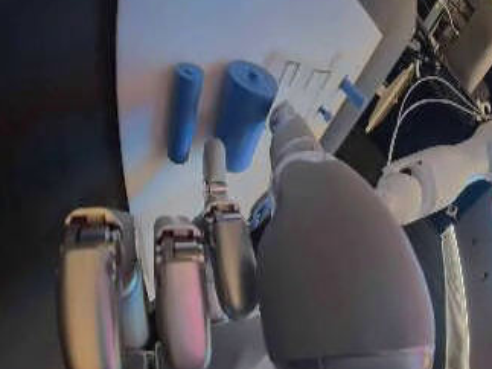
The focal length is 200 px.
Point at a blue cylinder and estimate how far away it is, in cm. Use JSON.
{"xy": [188, 78], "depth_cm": 8.7}
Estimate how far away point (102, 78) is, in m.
0.069
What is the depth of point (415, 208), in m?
0.338
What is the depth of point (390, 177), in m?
0.366
